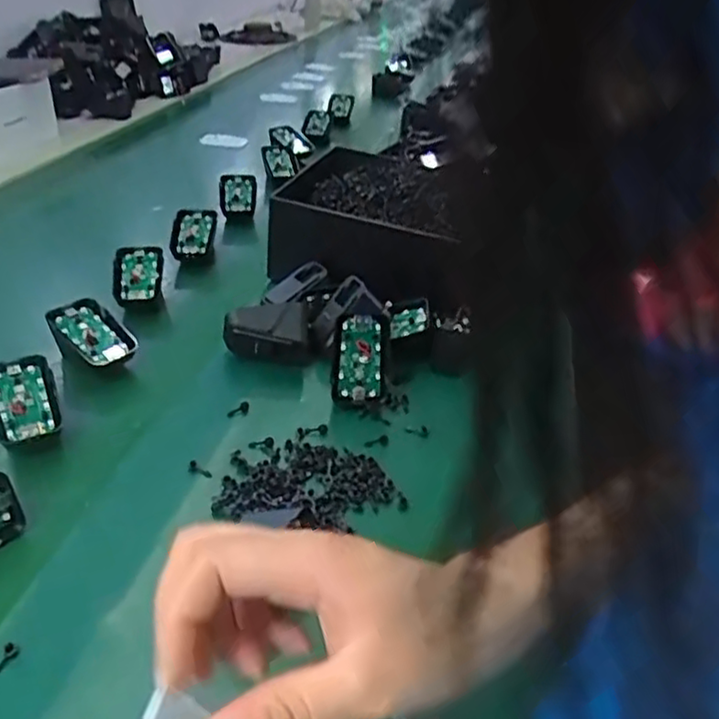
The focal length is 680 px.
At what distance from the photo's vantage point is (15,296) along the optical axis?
2.575 feet

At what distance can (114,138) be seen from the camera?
103.8cm

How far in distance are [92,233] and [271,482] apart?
1.797ft

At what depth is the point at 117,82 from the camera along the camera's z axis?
1.14 m

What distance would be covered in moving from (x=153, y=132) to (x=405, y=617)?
3.454 feet

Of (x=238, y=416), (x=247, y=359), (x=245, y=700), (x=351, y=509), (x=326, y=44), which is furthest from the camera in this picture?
(x=326, y=44)

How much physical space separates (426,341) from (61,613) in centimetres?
33.1

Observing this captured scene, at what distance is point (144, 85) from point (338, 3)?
52.80 inches

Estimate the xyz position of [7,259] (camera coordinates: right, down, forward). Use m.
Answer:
(-0.392, -0.112, 0.756)

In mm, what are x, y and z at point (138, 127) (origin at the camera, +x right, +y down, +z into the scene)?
(-361, -379, 1105)

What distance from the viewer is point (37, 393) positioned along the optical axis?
0.47 m

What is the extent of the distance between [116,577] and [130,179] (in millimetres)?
721

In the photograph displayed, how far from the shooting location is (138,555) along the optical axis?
40.5 centimetres

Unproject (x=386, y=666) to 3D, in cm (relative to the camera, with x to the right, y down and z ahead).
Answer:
(0.9, 9.9, 21.8)

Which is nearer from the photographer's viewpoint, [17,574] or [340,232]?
[17,574]

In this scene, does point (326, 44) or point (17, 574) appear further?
point (326, 44)

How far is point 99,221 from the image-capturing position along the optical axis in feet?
2.84

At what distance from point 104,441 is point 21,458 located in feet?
0.17

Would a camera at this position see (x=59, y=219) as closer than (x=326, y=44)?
Yes

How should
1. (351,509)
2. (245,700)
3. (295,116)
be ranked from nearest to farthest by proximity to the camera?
(245,700) → (351,509) → (295,116)

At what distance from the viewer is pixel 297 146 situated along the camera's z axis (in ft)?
3.25

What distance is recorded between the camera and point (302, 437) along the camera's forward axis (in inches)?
19.01

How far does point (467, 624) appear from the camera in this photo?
235 millimetres
